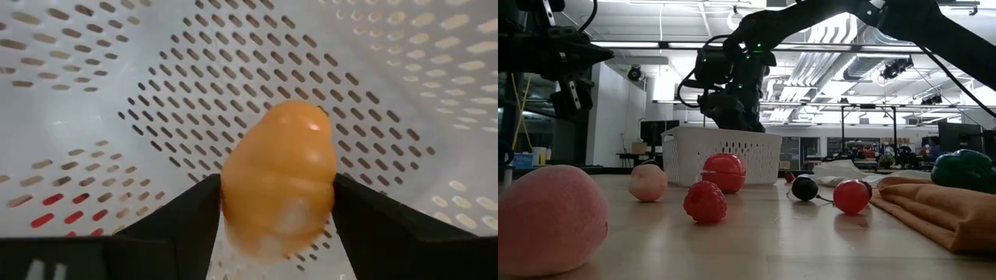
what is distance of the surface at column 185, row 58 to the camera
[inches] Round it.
about 5 inches
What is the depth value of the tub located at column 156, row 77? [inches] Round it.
about 6 inches
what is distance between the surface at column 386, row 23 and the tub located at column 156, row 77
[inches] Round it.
about 5 inches
